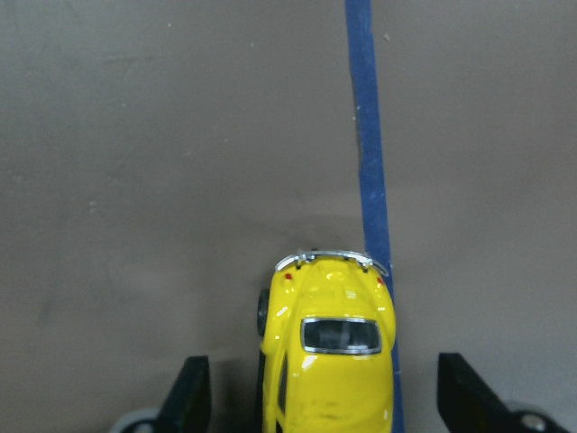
Q: Is the separation between the spot at [171, 108] and the camera under 40 centimeters?
A: yes
Q: How far away from the viewer does the spot at [251, 70] sit (centimeters)?
A: 15.3
Q: At what distance from the camera does the spot at [24, 391] appear (centimeters)?
A: 15.2
Q: is the camera less than 7 centimeters away from the spot at [337, 380]
A: no
Q: Find the distance between the spot at [338, 92] and the camera. (Unit: centimeters)
A: 15.8
Q: Need the closer of the spot at [317, 254] and the spot at [526, 276] to the camera.
A: spot at [317, 254]
Q: What distance is there between the spot at [338, 92] and the spot at [526, 276] (centimeters)?
A: 11.0
